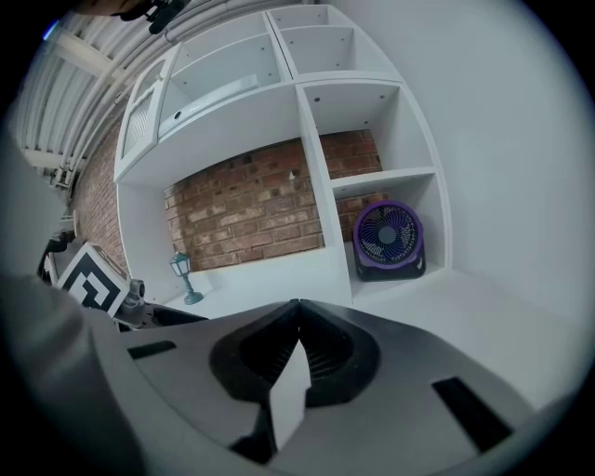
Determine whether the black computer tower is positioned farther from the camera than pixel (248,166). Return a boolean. Can't see any black computer tower
Is the purple desk fan more in the foreground than pixel (246,234)? Return a boolean. True
